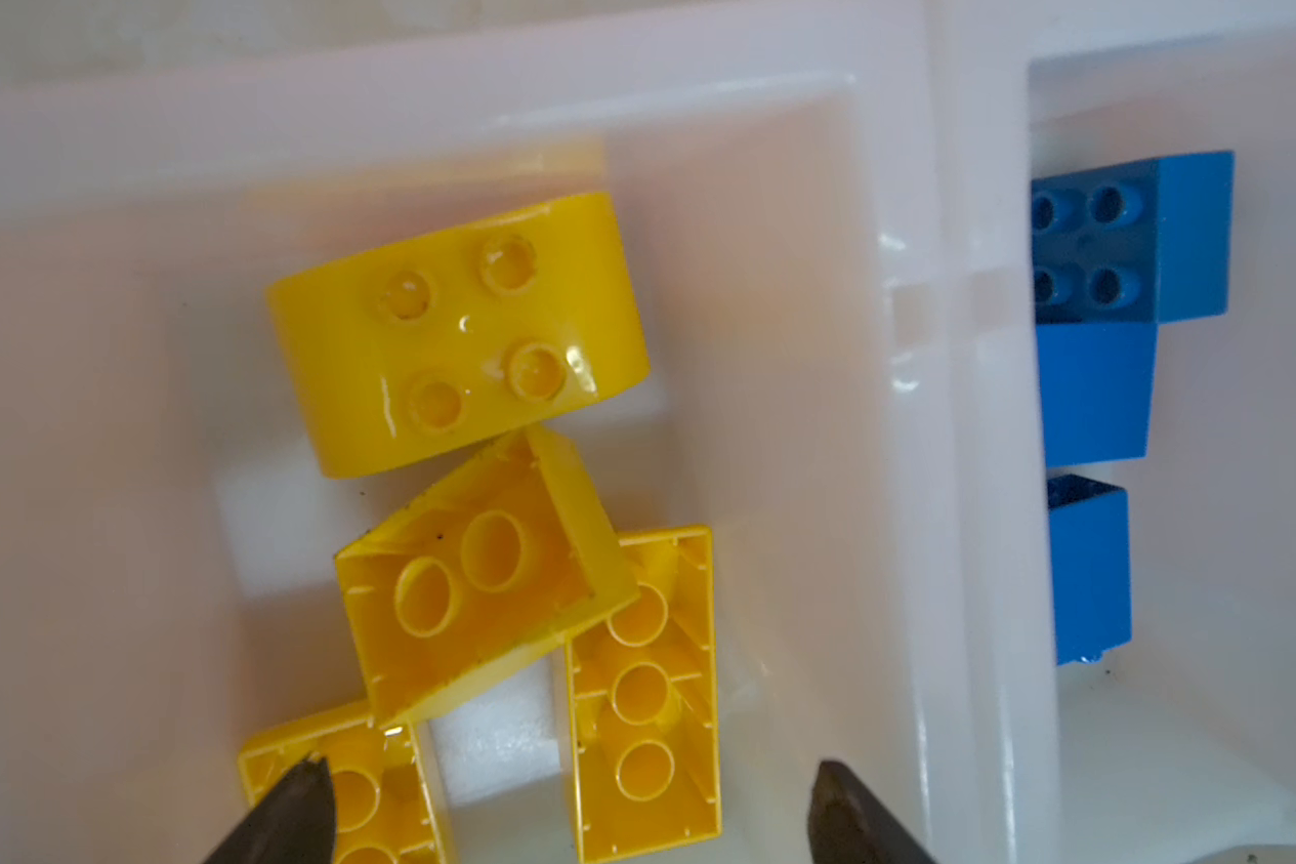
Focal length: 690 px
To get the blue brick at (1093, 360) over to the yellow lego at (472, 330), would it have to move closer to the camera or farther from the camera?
closer
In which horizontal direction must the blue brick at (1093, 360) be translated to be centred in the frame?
left
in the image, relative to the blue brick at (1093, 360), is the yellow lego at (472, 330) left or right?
left
